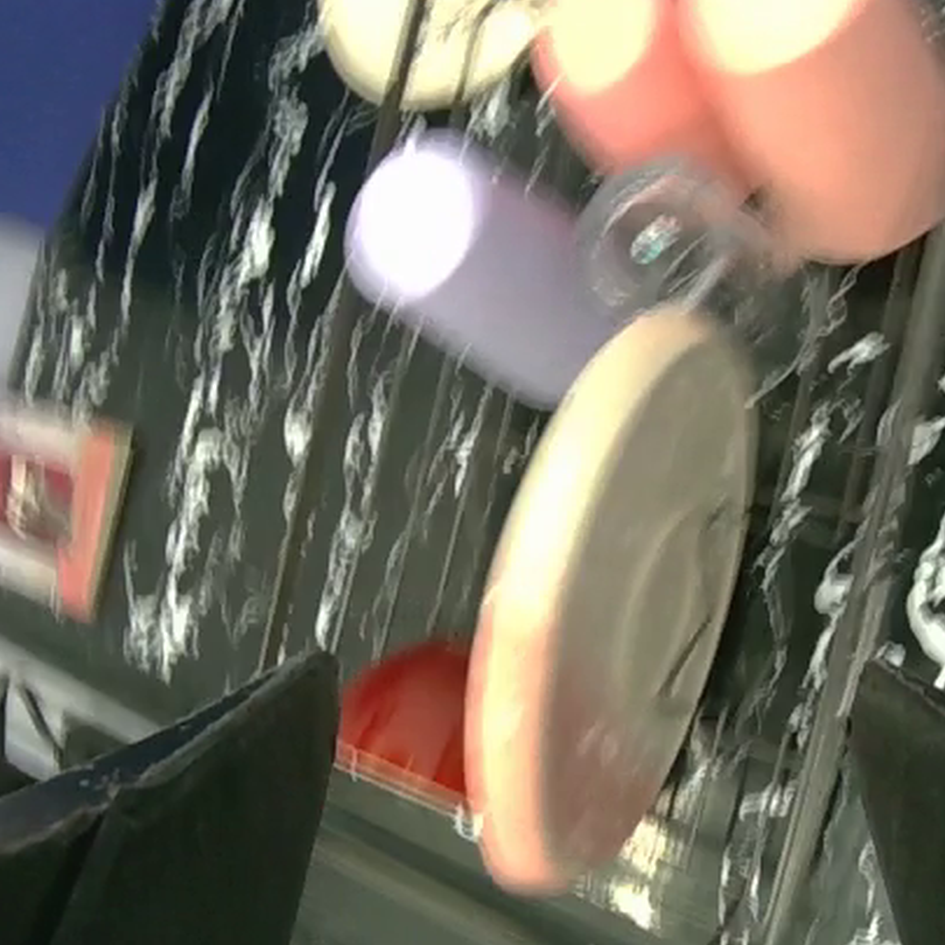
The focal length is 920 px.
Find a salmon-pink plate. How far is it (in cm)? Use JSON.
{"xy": [614, 565], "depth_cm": 27.0}
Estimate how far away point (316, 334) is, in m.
0.566
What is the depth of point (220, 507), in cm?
59.3
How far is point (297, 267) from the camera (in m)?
0.578
